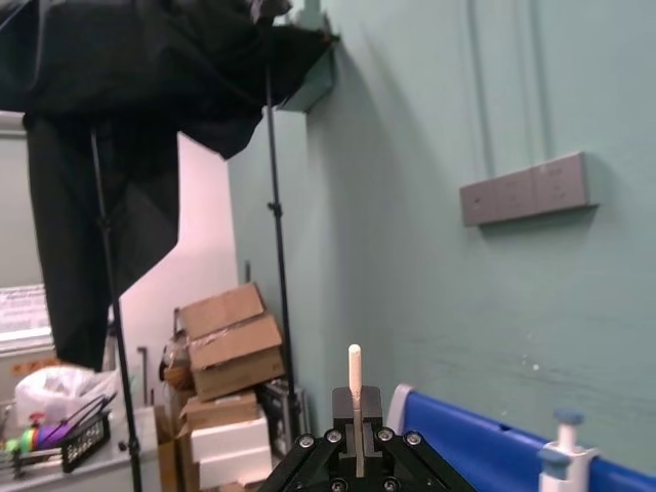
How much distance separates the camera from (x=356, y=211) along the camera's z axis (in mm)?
1320

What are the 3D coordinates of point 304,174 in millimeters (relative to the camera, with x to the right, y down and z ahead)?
(-110, -318, 1651)

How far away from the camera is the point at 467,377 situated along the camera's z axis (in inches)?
36.80

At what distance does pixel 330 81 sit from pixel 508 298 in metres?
0.972

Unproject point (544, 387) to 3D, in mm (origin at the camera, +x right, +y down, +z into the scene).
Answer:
(405, 258, 763)

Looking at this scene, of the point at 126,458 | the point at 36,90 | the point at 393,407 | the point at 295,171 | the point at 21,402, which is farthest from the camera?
the point at 295,171

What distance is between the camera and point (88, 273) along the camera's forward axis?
3.537 ft

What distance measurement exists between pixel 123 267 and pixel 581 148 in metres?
1.150

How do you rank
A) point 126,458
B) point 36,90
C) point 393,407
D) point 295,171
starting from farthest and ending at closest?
point 295,171 > point 126,458 > point 36,90 > point 393,407

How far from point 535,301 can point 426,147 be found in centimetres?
45.6

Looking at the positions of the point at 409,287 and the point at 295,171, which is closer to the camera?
the point at 409,287

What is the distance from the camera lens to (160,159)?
1.241 metres

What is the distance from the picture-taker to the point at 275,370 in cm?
188.6

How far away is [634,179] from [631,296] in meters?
0.180

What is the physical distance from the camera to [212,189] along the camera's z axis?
2.762 meters

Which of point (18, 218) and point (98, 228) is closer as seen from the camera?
point (98, 228)

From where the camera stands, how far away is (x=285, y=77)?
1263 millimetres

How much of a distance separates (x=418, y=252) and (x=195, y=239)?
1.980 m

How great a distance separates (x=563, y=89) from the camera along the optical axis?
2.281 ft

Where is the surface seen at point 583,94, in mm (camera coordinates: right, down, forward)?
(420, -263, 667)

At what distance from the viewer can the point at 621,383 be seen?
2.110 feet

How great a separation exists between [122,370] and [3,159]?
2.084 meters

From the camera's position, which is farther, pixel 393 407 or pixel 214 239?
pixel 214 239
